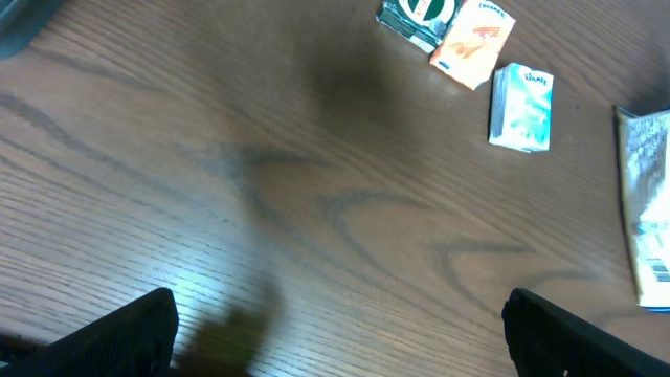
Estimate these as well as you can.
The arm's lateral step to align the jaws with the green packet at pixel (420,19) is seven centimetres right.
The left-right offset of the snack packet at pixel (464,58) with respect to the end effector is eleven centimetres right.
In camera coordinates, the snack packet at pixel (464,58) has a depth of thirty centimetres.
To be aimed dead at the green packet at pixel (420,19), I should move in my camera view up.
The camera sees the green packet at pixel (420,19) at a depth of twenty-nine centimetres.
